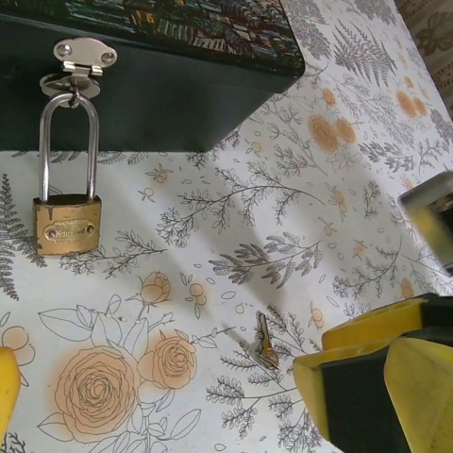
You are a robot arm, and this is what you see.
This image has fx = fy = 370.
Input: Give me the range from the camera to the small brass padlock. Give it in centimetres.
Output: Around 16.5 cm.
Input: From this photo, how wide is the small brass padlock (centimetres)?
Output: Around 2.3 cm.
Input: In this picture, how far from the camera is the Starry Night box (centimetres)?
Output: Around 15.6 cm.
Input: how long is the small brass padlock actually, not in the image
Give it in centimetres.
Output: Around 7.1 cm.
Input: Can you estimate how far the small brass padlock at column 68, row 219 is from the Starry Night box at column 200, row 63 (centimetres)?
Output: Around 8.9 cm.
